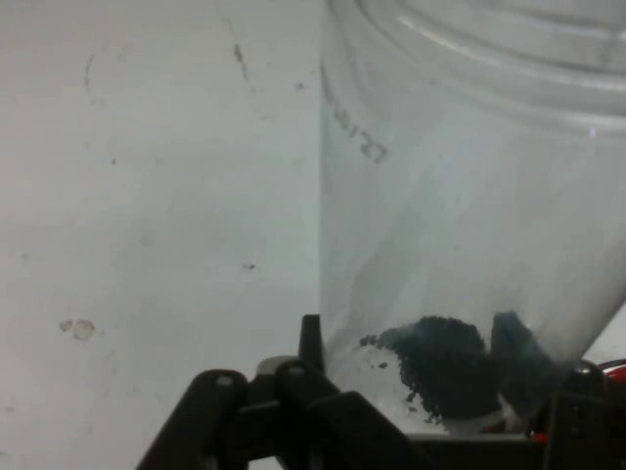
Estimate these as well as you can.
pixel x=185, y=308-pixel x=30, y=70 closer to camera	Pixel x=185, y=308.
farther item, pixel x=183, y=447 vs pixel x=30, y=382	Pixel x=30, y=382.
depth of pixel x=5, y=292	355mm.
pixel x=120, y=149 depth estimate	417mm.
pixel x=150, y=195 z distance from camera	396mm.
